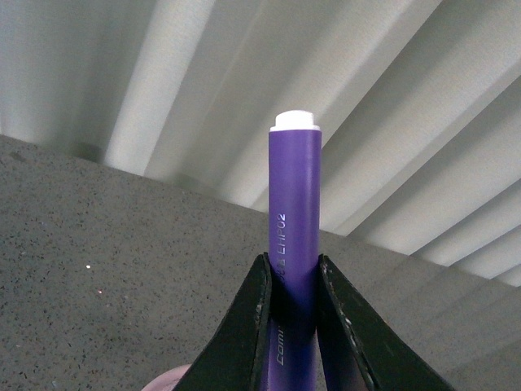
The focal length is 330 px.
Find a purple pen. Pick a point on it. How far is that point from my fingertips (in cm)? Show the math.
Where the fingertips would meet: pixel (288, 268), depth ≈ 10.2 cm
Purple pen: pixel (295, 138), depth ≈ 8.6 cm
Ahead = object depth − fingertip depth = 8.6 − 10.2 = -1.6 cm
Right of the fingertips ≈ 0.1 cm
Down from the fingertips ≈ -3.8 cm
Total distance = √(ahead² + right² + down²) = √((-1.6)² + 0.1² + (-3.8)²) = 4.1 cm
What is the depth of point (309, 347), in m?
0.09
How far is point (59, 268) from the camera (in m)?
0.27
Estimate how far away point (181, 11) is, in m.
0.28
